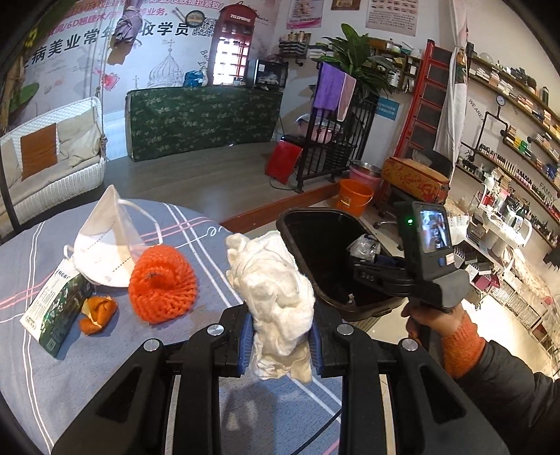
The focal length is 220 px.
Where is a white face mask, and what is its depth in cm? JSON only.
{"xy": [109, 242], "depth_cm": 21.5}
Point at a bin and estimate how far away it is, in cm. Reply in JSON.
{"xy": [291, 214], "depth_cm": 47.9}
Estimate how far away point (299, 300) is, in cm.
9.0
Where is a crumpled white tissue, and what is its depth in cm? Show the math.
Location: (277, 287)
Edge pixels: (251, 313), (314, 297)
Span in pixels = sqrt((314 - 251)^2 + (313 - 297)^2) = 65 px
True span: about 2.9 cm
Distance = focal length * true span / span in pixels = 220 * 2.9 / 65 = 9.8 cm
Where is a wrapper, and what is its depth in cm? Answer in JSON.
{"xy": [364, 243], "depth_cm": 31.8}
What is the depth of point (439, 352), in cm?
15.9
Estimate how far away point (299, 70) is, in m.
2.162
